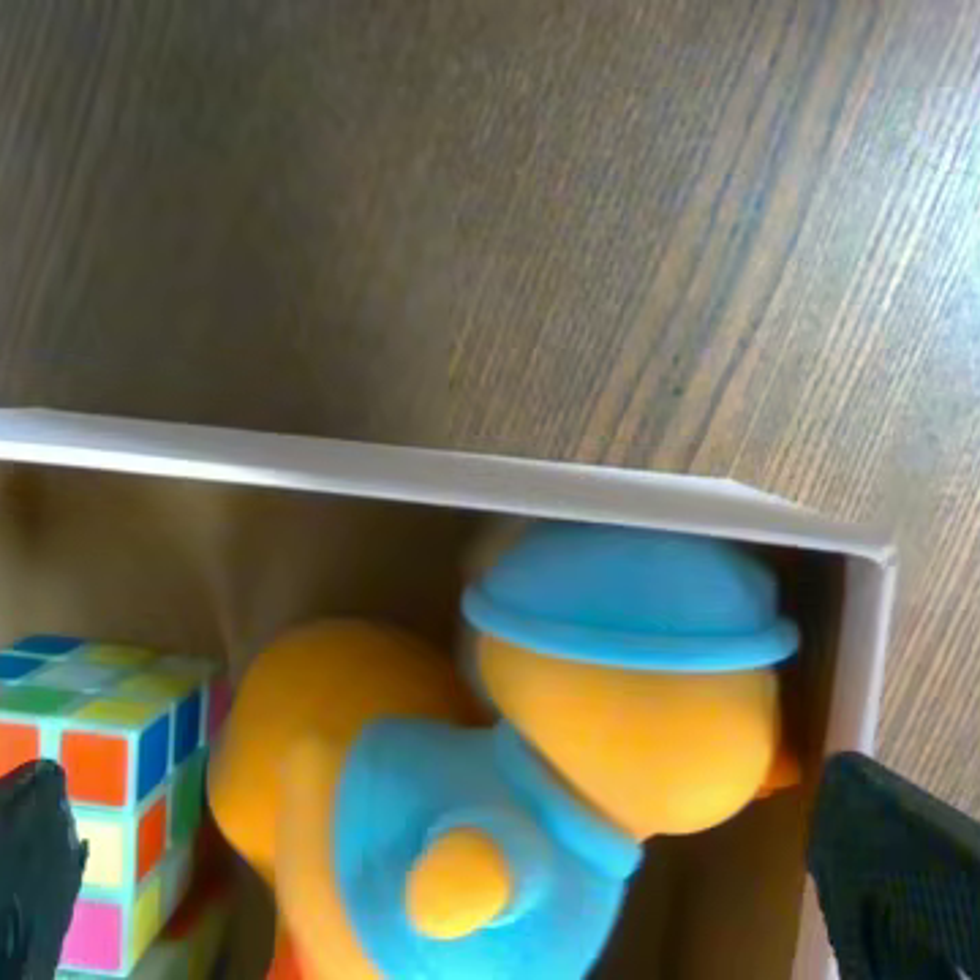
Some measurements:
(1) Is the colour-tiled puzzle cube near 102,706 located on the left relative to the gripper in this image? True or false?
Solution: true
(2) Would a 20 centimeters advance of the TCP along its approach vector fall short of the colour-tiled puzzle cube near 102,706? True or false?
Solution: false
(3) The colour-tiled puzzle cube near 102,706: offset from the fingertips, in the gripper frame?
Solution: left 7.7 centimeters, down 5.7 centimeters and forward 8.4 centimeters
